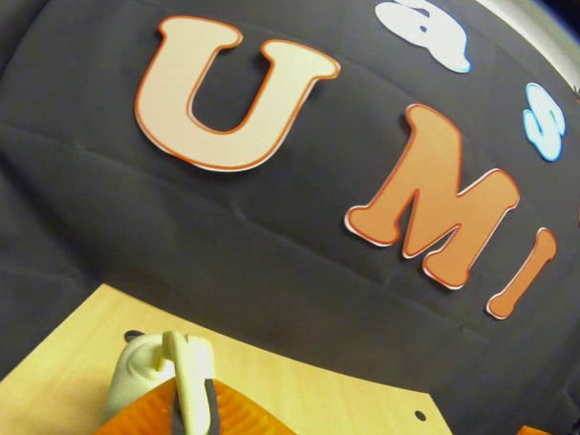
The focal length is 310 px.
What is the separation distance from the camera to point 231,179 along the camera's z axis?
0.55 meters

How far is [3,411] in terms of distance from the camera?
7.44 inches

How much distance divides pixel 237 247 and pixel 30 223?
19.33 inches

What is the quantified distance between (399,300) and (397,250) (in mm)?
155

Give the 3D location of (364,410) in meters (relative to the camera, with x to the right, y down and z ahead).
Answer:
(0.238, 0.538, 0.632)

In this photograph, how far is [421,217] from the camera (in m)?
0.60

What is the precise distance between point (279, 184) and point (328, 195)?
0.307ft

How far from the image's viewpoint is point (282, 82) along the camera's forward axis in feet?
1.63

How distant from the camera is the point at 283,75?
1.616 feet

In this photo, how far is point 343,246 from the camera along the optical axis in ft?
2.01

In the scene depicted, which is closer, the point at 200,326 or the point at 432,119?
the point at 432,119

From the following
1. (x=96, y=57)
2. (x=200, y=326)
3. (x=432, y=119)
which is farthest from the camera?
(x=200, y=326)

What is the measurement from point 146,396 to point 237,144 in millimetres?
489

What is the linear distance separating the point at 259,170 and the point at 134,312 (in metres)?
0.46

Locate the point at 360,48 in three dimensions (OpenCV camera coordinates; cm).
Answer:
(16.3, -36.3, 49.6)

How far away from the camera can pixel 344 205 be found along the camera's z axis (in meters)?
0.58

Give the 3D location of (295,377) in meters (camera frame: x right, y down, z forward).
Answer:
(0.039, 0.437, 0.663)

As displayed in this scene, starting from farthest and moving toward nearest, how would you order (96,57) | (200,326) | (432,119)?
(200,326)
(432,119)
(96,57)

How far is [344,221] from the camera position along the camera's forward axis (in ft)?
1.94

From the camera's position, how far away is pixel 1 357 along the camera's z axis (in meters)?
0.49

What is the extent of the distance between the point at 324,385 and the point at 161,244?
22.40 inches

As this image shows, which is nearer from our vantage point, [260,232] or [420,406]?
[260,232]

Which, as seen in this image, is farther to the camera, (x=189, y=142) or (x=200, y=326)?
(x=200, y=326)
